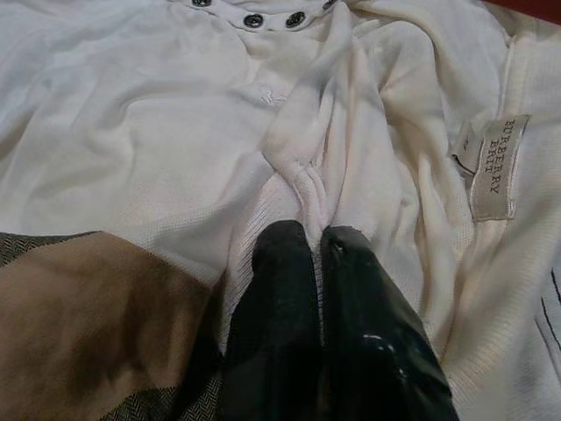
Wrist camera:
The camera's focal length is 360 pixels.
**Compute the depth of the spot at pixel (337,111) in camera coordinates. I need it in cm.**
Roughly 14.2cm from the viewpoint.

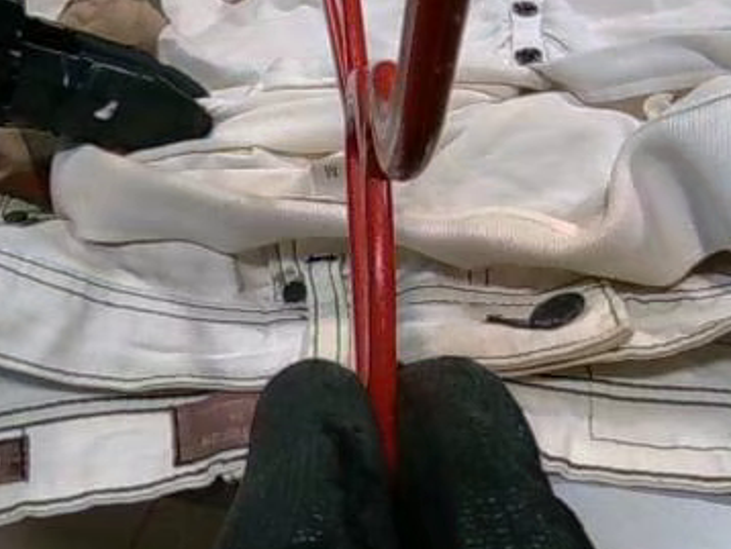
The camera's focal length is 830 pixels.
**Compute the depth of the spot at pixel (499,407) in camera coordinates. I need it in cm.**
Roughly 8.3cm from the viewpoint.

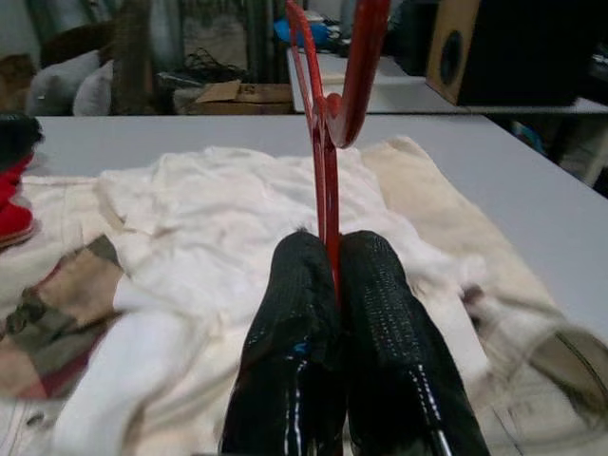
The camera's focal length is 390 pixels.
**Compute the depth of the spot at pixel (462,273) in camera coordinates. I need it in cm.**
Roughly 26.7cm from the viewpoint.

